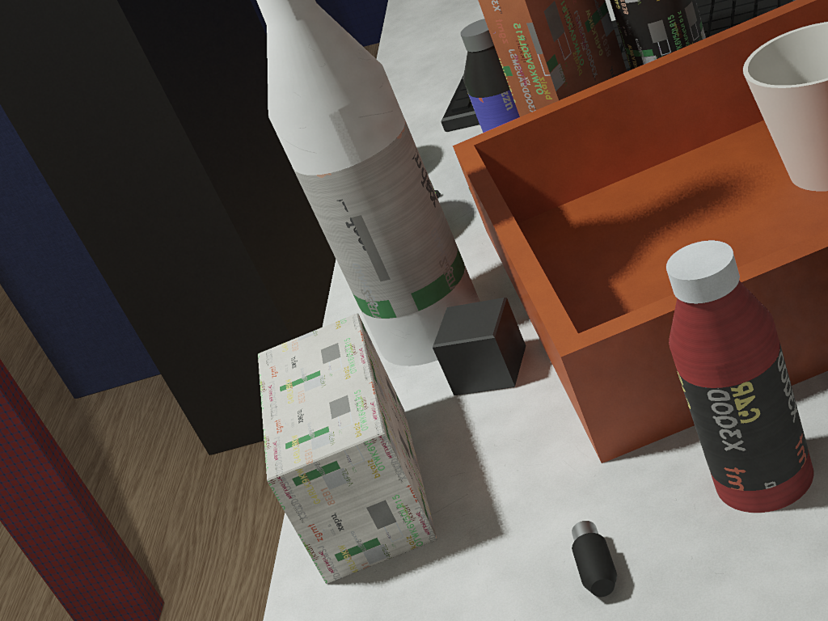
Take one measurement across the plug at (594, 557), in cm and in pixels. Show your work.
Real span ≈ 1.7 cm
Endpoints: (576, 564), (609, 553)
Span in the image = √((609 − 576)² + (564 − 553)²) = 35 px
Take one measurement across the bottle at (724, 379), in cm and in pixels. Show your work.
Real span ≈ 4.7 cm
Endpoints: (684, 392), (785, 360)
Span in the image = √((785 − 684)² + (392 − 360)²) = 106 px
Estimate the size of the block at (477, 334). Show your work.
Real span ≈ 5.5 cm
Endpoints: (472, 303), (486, 390)
Span in the image = √((486 − 472)² + (390 − 303)²) = 88 px
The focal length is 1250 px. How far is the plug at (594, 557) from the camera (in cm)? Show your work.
Depth = focal length × real span / span in the image = 1250 × 1.7 / 35 = 60.7 cm
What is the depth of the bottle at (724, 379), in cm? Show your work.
Depth = focal length × real span / span in the image = 1250 × 4.7 / 106 = 55.4 cm
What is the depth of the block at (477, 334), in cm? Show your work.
Depth = focal length × real span / span in the image = 1250 × 5.5 / 88 = 78.1 cm
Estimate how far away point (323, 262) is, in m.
2.690
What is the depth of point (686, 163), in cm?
90.4
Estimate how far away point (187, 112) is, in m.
2.176
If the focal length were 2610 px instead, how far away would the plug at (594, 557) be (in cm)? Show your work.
Depth = focal length × real span / span in the image = 2610 × 1.7 / 35 = 126.8 cm
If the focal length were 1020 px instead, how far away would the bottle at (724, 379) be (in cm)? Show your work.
Depth = focal length × real span / span in the image = 1020 × 4.7 / 106 = 45.2 cm
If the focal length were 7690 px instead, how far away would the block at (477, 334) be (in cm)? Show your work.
Depth = focal length × real span / span in the image = 7690 × 5.5 / 88 = 480.6 cm
